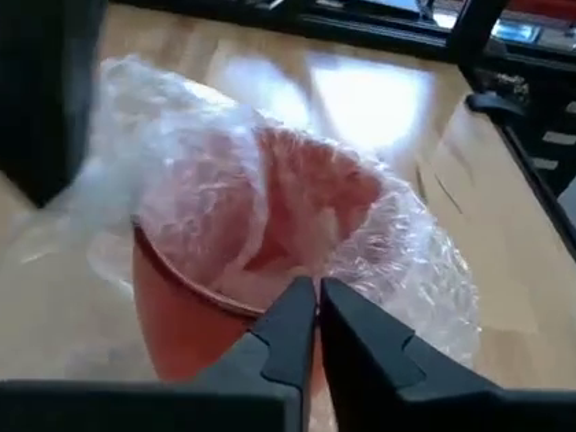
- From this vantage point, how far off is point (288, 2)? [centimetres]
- 50.1 cm.
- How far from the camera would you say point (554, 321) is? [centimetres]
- Estimated at 26.7 cm.
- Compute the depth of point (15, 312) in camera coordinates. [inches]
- 7.9 in from the camera.
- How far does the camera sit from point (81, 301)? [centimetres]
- Approximately 21.2 cm.
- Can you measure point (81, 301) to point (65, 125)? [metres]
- Estimated: 0.137 m.
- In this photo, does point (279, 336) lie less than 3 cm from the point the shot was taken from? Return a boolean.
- false
